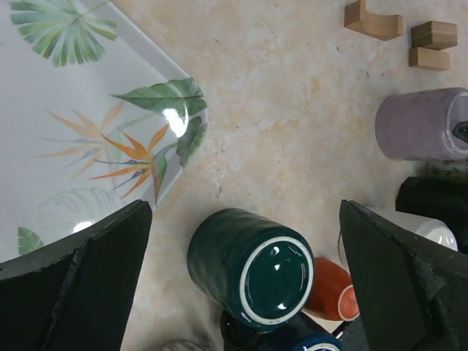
Of the two objects, the teal mug and the small wooden block near column 434, row 35, the one with the shorter real length is the small wooden block.
In the photo, the tray near column 60, row 110 appears, relative to the small wooden block near column 434, row 35, more to the left.
toward the tray near column 60, row 110, the camera-relative depth direction for the small wooden block near column 434, row 35: closer
